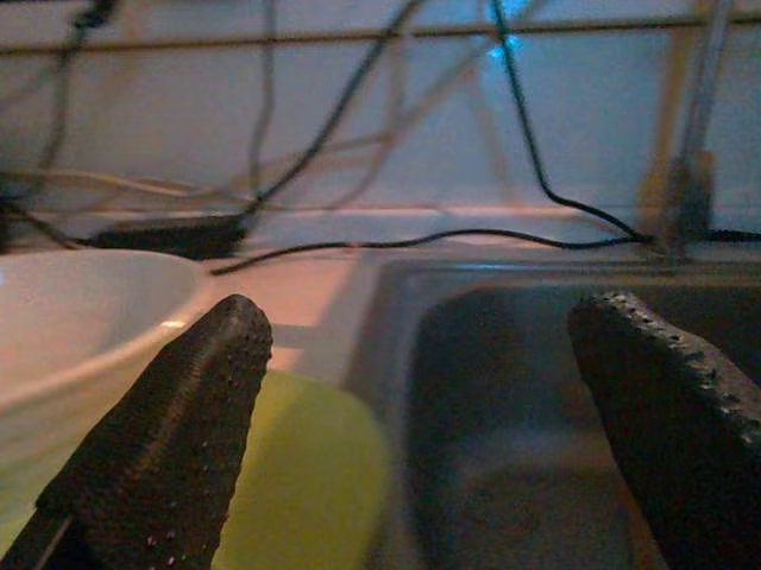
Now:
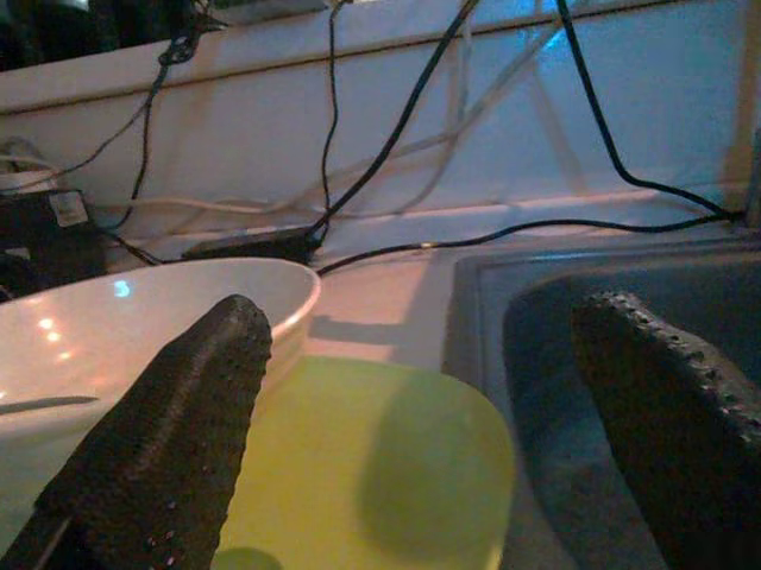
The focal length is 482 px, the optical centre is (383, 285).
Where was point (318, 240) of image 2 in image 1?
[243, 230]
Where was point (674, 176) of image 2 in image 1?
[593, 197]
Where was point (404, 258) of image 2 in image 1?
[331, 256]
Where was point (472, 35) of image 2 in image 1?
[412, 35]
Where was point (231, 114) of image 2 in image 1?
[158, 89]
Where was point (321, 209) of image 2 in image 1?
[250, 198]
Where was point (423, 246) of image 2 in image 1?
[351, 245]
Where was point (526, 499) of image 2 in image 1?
[402, 523]
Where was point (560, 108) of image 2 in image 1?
[495, 120]
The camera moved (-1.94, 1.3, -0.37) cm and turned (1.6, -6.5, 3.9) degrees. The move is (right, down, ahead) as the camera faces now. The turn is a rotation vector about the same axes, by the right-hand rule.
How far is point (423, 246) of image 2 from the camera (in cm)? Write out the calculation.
Match in image 1: (351, 245)
Lens distortion: small
Corrected for the turn = (351, 245) rotated by (-1.6, 6.5, -3.9) degrees = (404, 259)
Shift in x = 404 - 423 = -19 px
Pixels from centre = 404 - 383 = 21 px
Depth = (focal length * move right - pixels from centre * move ahead) / shift = (482 * (-1.94) - 21 * (-0.37)) / (-19) = (-935.08 - (-7.77)) / (-19) = -927.31 / (-19) = 48.8 cm
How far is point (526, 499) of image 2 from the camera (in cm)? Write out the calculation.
Match in image 1: (402, 523)
Lens distortion: small
Corrected for the turn = (402, 523) rotated by (-1.6, 6.5, -3.9) degrees = (475, 539)
Shift in x = 475 - 526 = -51 px
Pixels from centre = 475 - 383 = 92 px
Depth = (focal length * move right - pixels from centre * move ahead) / shift = (482 * (-1.94) - 92 * (-0.37)) / (-51) = (-935.08 - (-34.04)) / (-51) = -901.04 / (-51) = 17.7 cm
